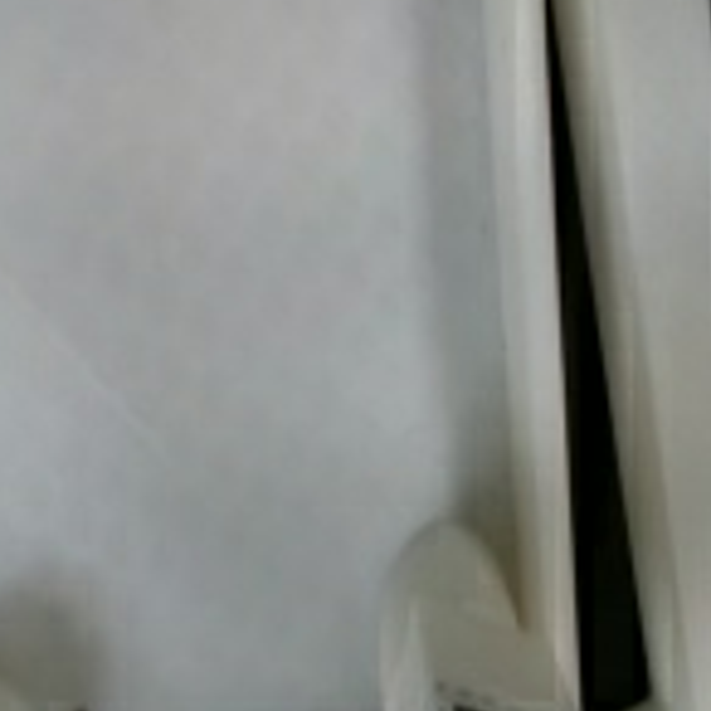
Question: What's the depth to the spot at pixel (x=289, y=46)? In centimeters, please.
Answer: 16.7

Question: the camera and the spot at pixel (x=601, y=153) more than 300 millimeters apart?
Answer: no

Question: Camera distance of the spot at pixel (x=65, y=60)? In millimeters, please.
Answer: 165

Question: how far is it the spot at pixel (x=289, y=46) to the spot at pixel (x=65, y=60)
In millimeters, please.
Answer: 47

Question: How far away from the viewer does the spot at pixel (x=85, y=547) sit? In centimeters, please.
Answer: 18.1

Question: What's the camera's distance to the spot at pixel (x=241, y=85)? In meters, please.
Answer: 0.168

